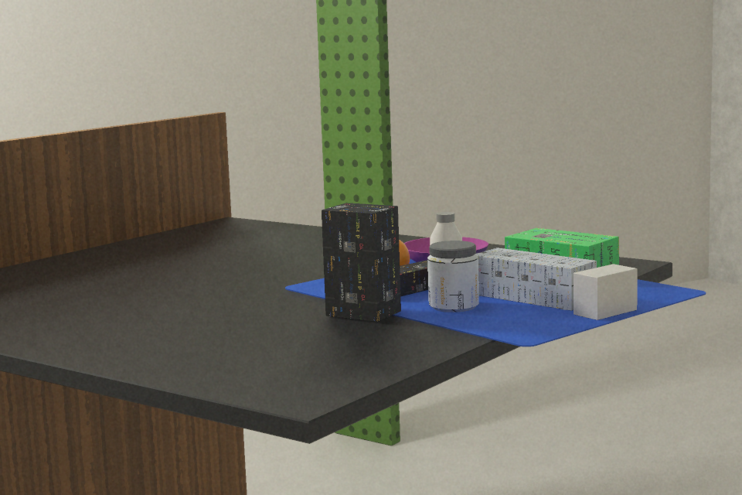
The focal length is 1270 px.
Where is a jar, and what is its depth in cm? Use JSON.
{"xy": [453, 276], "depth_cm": 193.9}
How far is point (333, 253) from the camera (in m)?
1.931
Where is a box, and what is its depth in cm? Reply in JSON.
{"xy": [605, 291], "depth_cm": 188.1}
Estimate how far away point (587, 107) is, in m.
5.142
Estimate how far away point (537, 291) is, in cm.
197.6
